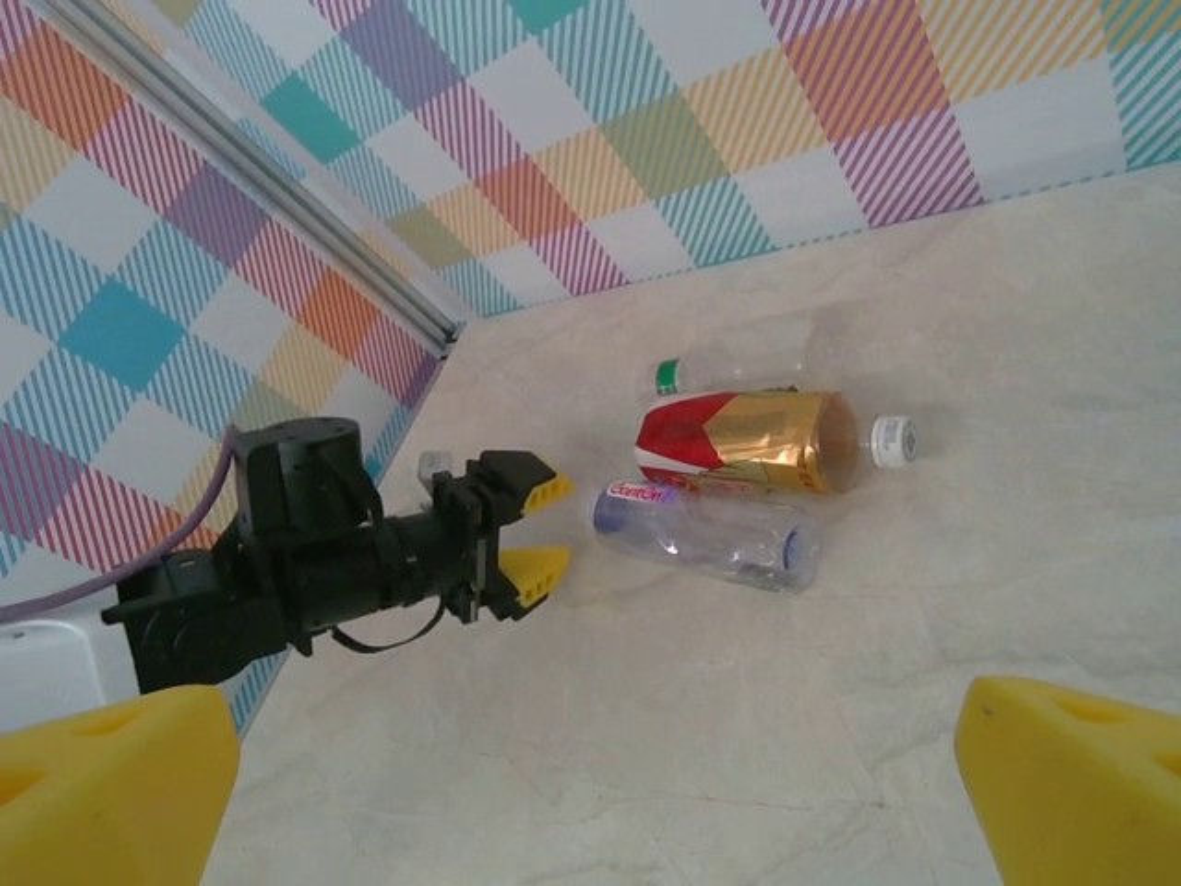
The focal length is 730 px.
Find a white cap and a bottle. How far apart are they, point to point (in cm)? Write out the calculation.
White cap: pixel (892, 434), depth ≈ 41.4 cm
Bottle: pixel (731, 539), depth ≈ 44.6 cm
Gap in the image plane ≈ 10.7 cm
Depth gap = 44.6 − 41.4 = 3.2 cm
Straight-line distance = √(gap in the image plane² + depth gap²) = √(10.7² + 3.2²) = 11.2 cm
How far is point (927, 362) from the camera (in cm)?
48.3
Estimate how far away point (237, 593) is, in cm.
38.8
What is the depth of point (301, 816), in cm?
61.4
